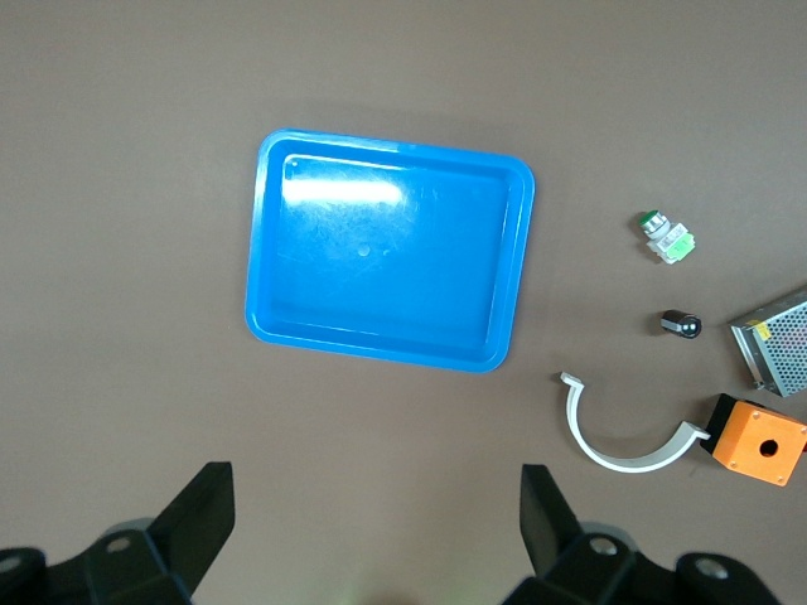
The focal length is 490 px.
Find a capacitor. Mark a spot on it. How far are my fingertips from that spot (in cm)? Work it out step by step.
Where the fingertips would meet: at (376, 492), depth ≈ 16.4 cm
Capacitor: at (679, 322), depth ≈ 57.2 cm
Ahead = object depth - fingertip depth = 57.2 - 16.4 = 40.8 cm
Right of the fingertips ≈ 33.0 cm
Down from the fingertips ≈ -4.6 cm
Total distance = √(ahead² + right² + down²) = √(40.8² + 33.0² + (-4.6)²) = 52.7 cm
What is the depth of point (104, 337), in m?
0.660
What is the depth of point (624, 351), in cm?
62.3
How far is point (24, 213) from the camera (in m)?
0.639
